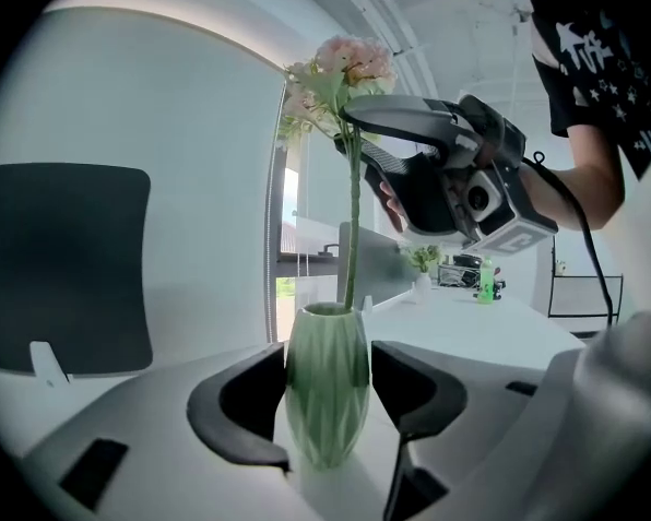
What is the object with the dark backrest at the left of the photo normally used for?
Sitting on
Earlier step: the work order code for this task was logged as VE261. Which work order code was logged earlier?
The work order code logged earlier was VE261.
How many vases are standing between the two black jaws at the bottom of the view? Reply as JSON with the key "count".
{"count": 1}
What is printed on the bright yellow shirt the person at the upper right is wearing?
The shirt is not yellow; it is black with white designs, including stars.
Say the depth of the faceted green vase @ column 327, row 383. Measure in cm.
8.2 centimeters
